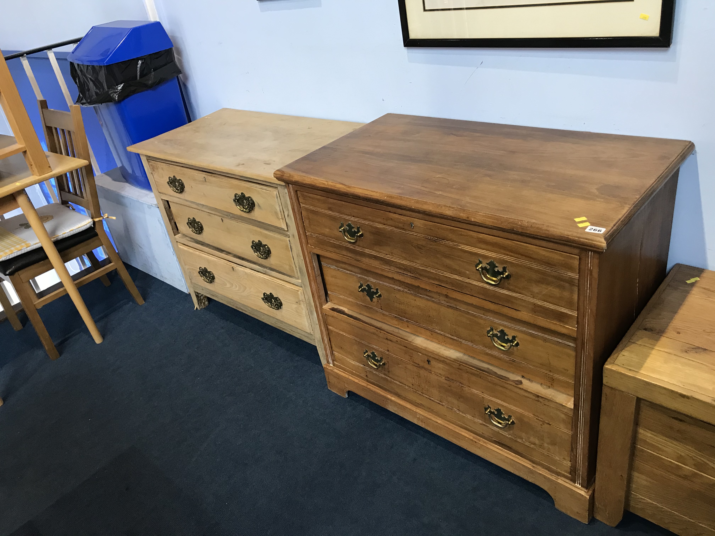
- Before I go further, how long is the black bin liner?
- 0.40 meters
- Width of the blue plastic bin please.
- 0.34 meters
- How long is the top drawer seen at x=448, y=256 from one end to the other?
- 0.72 meters
